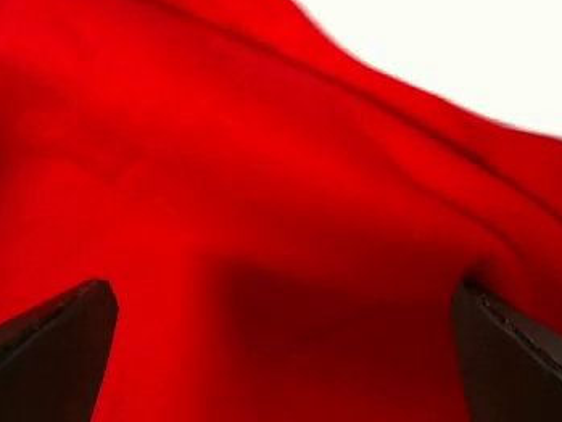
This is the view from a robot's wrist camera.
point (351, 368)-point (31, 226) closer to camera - point (351, 368)
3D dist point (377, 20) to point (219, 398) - 4.7 in
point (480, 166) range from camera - 6.0 in
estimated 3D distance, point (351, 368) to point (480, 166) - 2.5 in
